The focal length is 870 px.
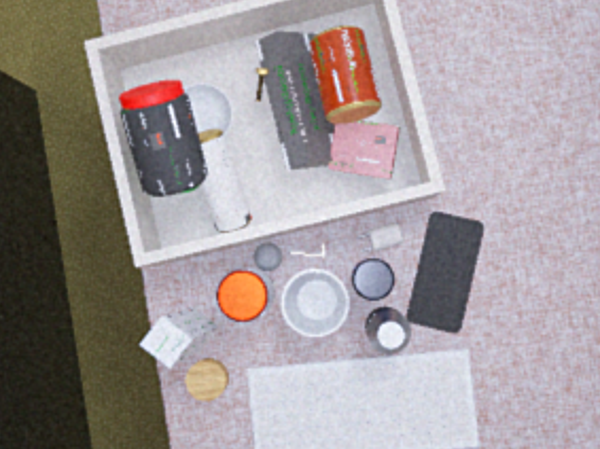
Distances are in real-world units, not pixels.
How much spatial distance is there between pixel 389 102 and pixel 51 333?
87.2cm

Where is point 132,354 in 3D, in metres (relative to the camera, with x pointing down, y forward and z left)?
(0.274, 1.823, 0.353)

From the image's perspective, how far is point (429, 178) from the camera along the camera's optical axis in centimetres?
109.2

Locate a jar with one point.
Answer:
(164, 138)

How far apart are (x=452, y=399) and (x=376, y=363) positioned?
111 mm

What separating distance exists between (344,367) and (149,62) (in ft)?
1.667

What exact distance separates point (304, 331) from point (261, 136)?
0.284 m

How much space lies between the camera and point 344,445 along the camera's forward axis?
3.859ft

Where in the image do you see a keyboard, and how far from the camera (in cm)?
(363, 407), 117.7 cm

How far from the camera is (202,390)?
1170 mm

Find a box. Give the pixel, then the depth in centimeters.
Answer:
(365, 149), 114.5 centimeters

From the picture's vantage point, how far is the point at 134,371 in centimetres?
182.1

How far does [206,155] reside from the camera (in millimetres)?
1113

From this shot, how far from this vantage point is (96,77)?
110.9 cm

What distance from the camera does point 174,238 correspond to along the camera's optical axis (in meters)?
1.212

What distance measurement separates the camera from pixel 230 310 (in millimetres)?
1084

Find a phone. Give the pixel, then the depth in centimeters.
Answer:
[446, 272], 118.5 centimeters

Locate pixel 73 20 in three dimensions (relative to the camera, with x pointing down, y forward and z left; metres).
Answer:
(-0.445, 1.863, 0.494)
